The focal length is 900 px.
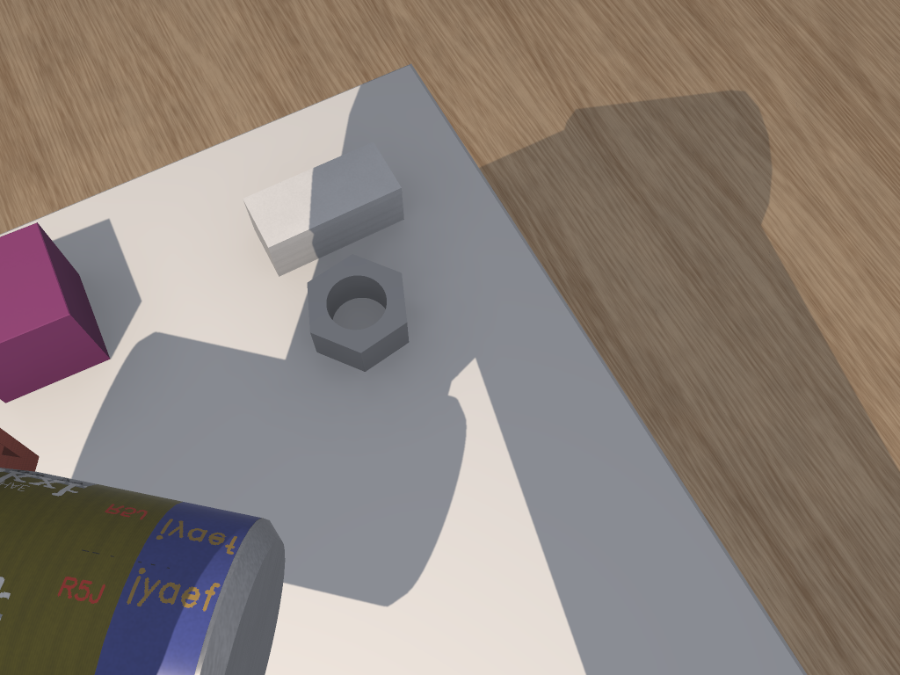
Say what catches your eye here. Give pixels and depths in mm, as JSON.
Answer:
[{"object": "nut", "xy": [349, 287], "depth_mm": 372}]

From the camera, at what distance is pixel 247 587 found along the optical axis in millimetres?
187

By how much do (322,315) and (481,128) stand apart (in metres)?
1.042

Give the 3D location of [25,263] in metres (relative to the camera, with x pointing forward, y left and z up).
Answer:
(0.339, 0.160, 0.028)

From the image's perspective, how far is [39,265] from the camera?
339mm

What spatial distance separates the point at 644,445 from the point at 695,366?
87.4 cm

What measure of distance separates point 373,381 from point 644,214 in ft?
3.253

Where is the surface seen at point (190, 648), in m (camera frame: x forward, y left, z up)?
(0.176, 0.051, -0.061)

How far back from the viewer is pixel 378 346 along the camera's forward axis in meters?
0.356

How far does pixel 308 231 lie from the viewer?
1.207ft

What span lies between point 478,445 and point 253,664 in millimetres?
161

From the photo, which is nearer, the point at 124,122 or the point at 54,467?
the point at 54,467

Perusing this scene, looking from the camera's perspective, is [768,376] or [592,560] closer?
[592,560]

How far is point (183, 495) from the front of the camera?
34.8 cm

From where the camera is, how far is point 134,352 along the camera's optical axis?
372 millimetres

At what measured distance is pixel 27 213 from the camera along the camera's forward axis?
1.285 m

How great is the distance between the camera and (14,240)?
1.125 ft

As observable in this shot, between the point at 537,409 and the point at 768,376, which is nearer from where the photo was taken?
the point at 537,409
